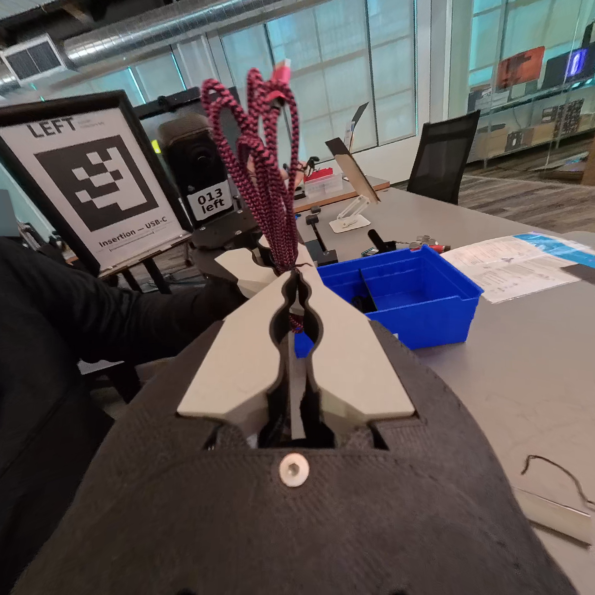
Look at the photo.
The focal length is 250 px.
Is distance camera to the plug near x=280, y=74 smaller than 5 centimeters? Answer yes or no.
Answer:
no
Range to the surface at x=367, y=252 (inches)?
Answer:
Somewhere near 33 inches.
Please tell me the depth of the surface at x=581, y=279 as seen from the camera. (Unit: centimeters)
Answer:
It's roughly 47 centimeters from the lens.
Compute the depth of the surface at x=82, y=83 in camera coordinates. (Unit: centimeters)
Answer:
Roughly 384 centimeters.
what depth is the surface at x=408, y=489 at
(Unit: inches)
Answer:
2 inches.
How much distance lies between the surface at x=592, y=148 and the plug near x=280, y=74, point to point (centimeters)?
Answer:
I get 393 centimeters.
